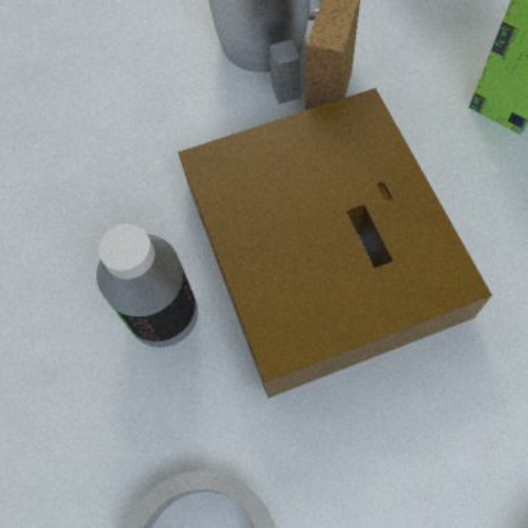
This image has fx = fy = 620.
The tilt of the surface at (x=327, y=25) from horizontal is 0°.
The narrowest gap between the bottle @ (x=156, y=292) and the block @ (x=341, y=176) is 2.4 cm.
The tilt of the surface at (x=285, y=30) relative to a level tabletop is 87°.
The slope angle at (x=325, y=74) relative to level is 90°.
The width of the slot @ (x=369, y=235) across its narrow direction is 1.4 cm.
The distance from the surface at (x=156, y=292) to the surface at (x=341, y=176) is 16.5 cm.
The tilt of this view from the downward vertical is 24°.
